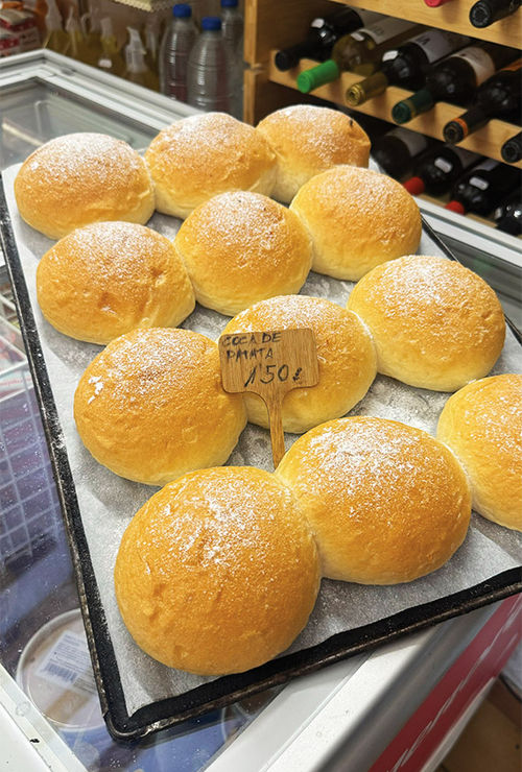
Prompt: width check, the wine bottle at pixel (358, 52) vs 0.2 m: is it wider
Response: No.

Prompt: Quick check: width of the dark wine bottle at pixel (455, 78), in m?
Response: 0.07 m.

Prompt: The dark wine bottle at pixel (455, 78) is how far from the camera, in m?
Response: 1.23 m.

Prompt: If you measured straight from the wine bottle at pixel (358, 52) to the dark wine bottle at pixel (455, 78) with a ruler, what would you get, in m?
Response: 0.17 m.

